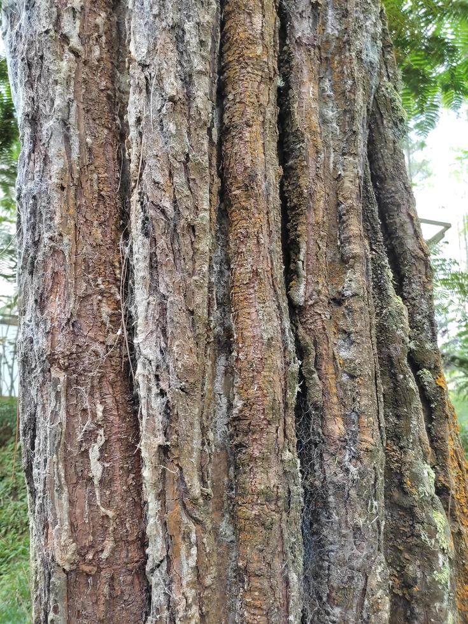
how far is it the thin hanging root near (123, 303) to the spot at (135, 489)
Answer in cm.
25.4
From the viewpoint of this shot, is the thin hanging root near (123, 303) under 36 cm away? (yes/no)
No.
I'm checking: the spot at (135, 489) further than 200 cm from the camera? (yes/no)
No.
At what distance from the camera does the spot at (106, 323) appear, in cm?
83.8
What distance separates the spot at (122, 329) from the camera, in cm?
84.2
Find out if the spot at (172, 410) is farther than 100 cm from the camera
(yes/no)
No.
